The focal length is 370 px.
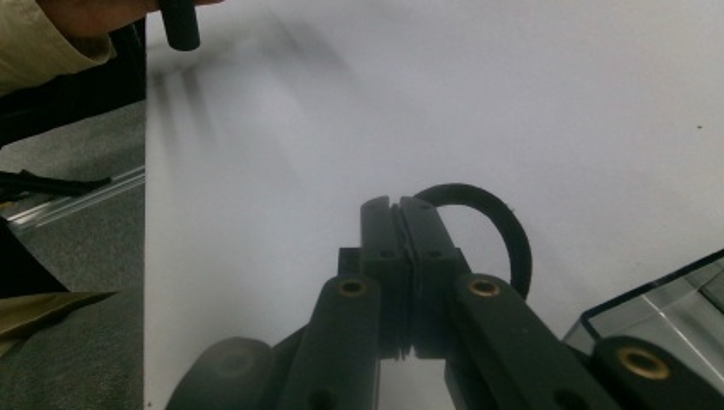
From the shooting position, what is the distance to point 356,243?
179 mm

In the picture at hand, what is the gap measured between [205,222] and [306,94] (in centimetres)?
11.4

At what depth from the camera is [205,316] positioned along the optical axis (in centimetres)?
16.9

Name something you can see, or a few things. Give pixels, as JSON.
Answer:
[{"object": "thin black ring", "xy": [494, 226]}]

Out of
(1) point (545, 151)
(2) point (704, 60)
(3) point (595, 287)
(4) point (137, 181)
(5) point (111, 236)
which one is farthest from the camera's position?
(4) point (137, 181)

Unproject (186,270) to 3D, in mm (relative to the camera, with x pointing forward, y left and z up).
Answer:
(185, 87, -33)

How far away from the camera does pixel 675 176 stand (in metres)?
0.174

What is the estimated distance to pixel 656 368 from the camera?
5.1cm

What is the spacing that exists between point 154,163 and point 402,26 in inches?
8.29

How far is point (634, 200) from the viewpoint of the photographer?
169mm

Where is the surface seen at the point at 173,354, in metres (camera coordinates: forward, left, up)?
(0.160, 0.082, -0.065)

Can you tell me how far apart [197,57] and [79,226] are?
1076mm

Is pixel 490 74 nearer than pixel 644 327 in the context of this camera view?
No

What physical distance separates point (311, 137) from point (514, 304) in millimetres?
188

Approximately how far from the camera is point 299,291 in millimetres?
169

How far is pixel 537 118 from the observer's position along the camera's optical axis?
211 millimetres

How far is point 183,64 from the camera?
0.314 m

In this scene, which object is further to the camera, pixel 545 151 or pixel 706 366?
pixel 545 151
